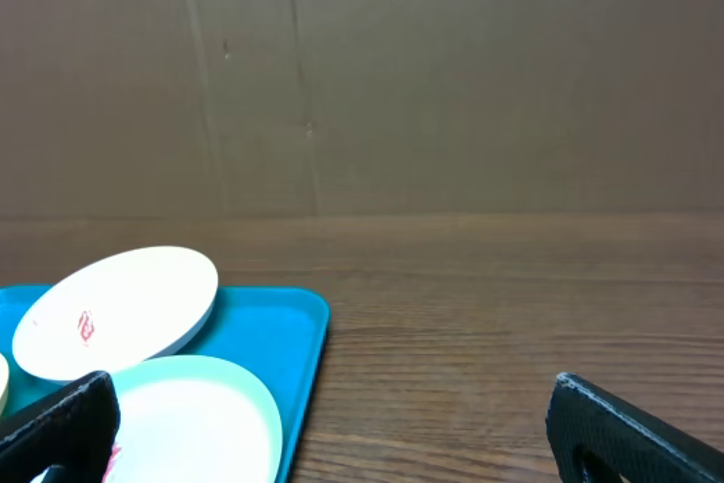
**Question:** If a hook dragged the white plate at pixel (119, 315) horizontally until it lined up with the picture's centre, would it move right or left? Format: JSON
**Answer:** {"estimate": "right"}

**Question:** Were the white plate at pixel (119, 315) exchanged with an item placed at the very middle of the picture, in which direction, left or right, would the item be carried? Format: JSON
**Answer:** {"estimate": "left"}

